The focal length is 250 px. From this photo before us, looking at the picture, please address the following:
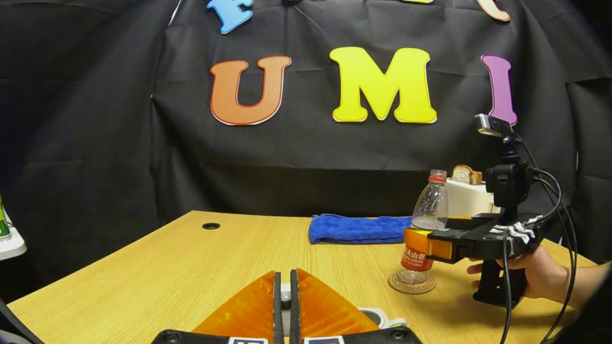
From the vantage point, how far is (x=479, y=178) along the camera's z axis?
1.815ft

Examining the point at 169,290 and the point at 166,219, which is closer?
the point at 169,290

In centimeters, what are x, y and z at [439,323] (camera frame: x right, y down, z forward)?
(19.8, 24.1, 23.7)

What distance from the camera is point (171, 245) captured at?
48.0 centimetres

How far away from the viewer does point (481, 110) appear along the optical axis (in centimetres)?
64.4

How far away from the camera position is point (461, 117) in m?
0.667

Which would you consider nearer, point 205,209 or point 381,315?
point 381,315

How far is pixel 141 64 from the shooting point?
68.6 cm

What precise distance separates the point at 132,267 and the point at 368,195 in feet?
2.248

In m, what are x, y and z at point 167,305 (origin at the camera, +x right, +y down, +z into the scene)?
(-0.199, 0.225, 0.258)

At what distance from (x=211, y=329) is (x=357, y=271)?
406mm

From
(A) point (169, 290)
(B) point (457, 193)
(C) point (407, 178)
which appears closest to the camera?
(A) point (169, 290)

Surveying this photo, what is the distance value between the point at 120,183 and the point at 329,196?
0.733 m

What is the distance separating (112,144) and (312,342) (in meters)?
0.887

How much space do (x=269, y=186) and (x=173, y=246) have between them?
39.4 centimetres

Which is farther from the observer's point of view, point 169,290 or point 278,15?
point 278,15

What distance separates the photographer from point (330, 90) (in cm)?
75.8

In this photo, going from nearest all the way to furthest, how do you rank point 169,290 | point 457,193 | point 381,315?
1. point 381,315
2. point 169,290
3. point 457,193

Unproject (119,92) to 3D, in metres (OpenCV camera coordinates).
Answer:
(-0.655, -0.327, 0.620)

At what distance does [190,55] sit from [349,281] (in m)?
1.028

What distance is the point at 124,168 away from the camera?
2.224ft

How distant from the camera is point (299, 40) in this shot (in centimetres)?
77.2

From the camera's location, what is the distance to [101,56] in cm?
50.3
